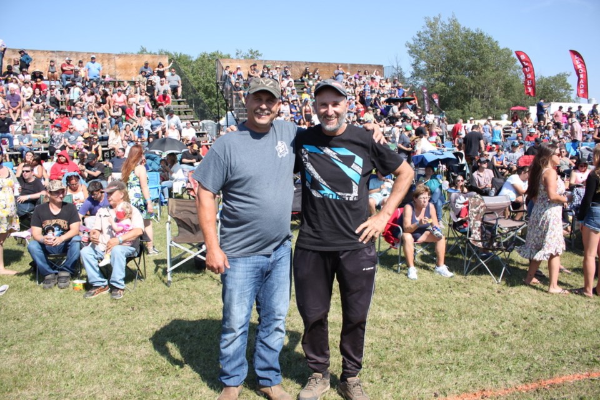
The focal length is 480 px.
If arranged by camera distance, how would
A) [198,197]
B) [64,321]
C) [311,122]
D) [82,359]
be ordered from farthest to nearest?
[311,122] > [64,321] > [82,359] > [198,197]

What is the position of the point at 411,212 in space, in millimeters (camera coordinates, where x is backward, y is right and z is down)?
(-6168, 1420, 163)

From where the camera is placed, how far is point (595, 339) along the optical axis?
4199 millimetres

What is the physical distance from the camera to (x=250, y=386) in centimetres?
340

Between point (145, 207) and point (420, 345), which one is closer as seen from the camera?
point (420, 345)

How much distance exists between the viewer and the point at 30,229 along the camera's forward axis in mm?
5879

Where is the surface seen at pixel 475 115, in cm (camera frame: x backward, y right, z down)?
(-5450, 1972, -953)

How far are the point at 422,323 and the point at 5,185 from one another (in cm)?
529

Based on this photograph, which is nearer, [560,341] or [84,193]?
[560,341]

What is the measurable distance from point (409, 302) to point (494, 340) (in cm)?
110

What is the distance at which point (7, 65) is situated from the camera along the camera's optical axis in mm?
18406

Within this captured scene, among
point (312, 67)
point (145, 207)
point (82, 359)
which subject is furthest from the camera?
point (312, 67)

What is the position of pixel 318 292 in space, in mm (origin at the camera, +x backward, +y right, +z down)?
(-3125, 119, 599)

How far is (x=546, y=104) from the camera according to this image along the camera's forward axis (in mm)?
28453

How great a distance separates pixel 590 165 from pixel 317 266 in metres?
7.99

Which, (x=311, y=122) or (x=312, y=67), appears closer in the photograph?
(x=311, y=122)

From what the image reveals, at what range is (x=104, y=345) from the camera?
412 centimetres

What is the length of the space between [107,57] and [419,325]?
21819 mm

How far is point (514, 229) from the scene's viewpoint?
20.3 feet

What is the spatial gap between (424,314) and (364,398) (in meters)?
1.78

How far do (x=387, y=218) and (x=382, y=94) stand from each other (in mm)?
22487

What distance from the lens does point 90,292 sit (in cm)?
537

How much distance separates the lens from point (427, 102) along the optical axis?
26.7 metres
